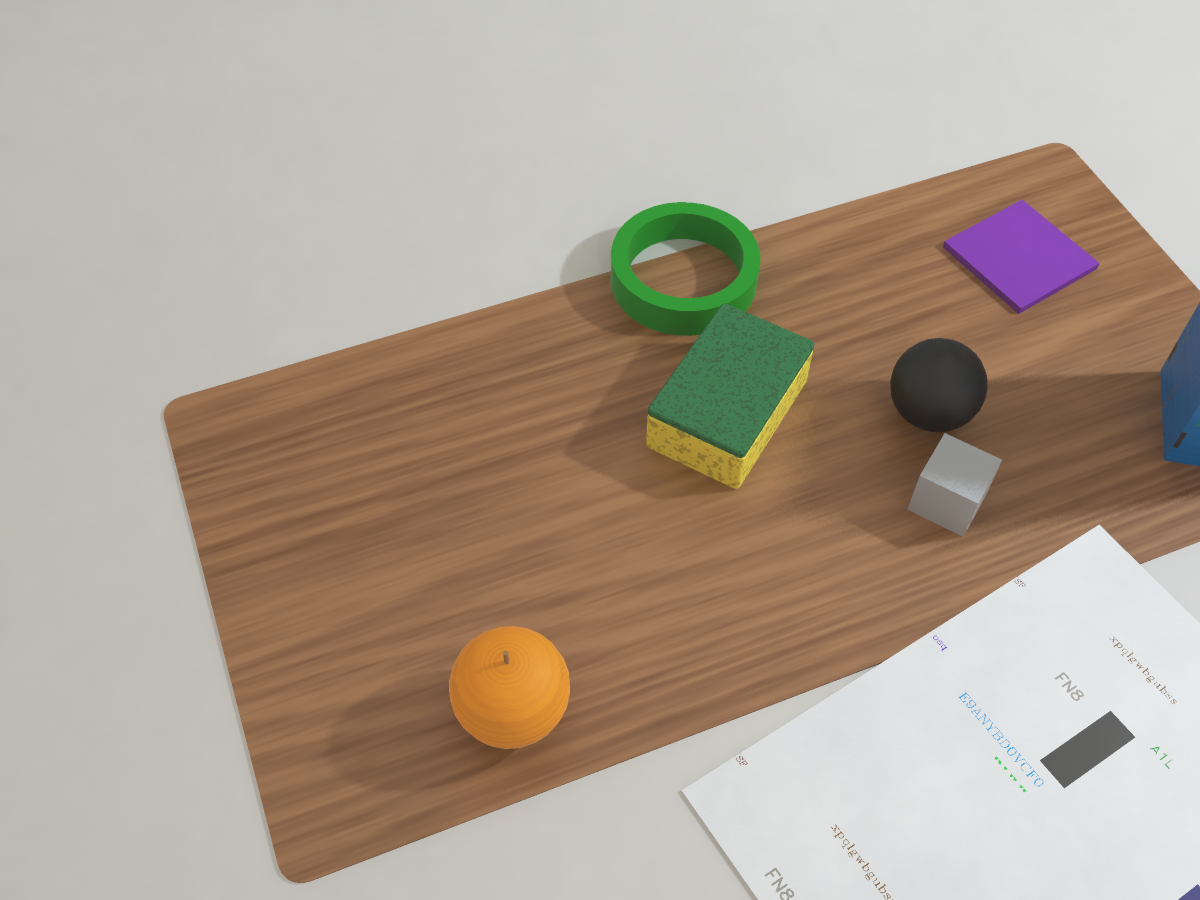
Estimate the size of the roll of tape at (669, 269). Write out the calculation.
Physical size ≈ 9.6 cm
Edge pixels: (611, 269), (759, 269)
Apparent size = 759 - 611 = 148 px
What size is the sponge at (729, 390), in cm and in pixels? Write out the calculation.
Physical size ≈ 10.4 cm
Edge pixels: (683, 463), (772, 323)
Apparent size = √((772 - 683)² + (463 - 323)²) = 166 px
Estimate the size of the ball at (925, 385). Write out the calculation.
Physical size ≈ 5.5 cm
Edge pixels: (890, 385), (987, 385)
Apparent size = 987 - 890 = 97 px
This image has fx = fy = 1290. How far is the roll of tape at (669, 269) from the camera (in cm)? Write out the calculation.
Depth = focal length · physical size / apparent size = 1290 · 9.6 / 148 = 83.7 cm
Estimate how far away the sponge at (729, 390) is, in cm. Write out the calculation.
Depth = focal length · physical size / apparent size = 1290 · 10.4 / 166 = 80.8 cm
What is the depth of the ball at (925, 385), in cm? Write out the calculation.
Depth = focal length · physical size / apparent size = 1290 · 5.5 / 97 = 73.1 cm
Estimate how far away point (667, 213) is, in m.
0.864
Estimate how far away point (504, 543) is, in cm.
74.2
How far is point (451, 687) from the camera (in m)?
0.648
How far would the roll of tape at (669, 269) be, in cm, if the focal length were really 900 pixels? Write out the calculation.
Depth = focal length · physical size / apparent size = 900 · 9.6 / 148 = 58.4 cm
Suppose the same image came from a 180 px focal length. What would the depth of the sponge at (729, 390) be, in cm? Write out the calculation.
Depth = focal length · physical size / apparent size = 180 · 10.4 / 166 = 11.3 cm
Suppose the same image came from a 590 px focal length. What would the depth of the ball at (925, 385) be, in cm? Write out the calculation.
Depth = focal length · physical size / apparent size = 590 · 5.5 / 97 = 33.5 cm
